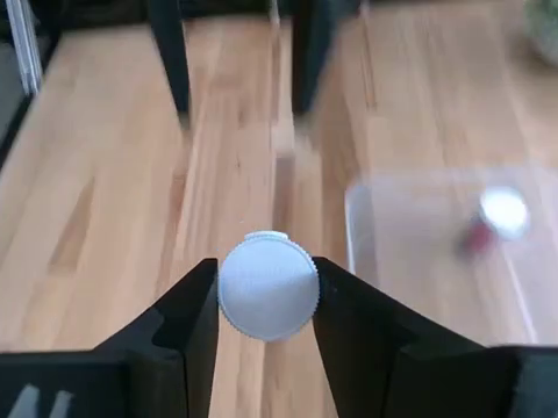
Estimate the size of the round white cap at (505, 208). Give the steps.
True size ≈ 3.4 cm
Endpoints: (505, 187), (505, 238)
Size in pixels = 238 − 187 = 51 px
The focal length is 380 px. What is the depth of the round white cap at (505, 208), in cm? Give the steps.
Depth = focal length × true size ÷ size in pixels = 380 × 3.4 ÷ 51 = 25.3 cm
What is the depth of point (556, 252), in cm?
28.4
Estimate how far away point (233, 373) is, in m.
0.283
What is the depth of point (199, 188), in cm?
36.7
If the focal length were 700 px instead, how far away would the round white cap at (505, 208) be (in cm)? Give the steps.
Depth = focal length × true size ÷ size in pixels = 700 × 3.4 ÷ 51 = 46.7 cm
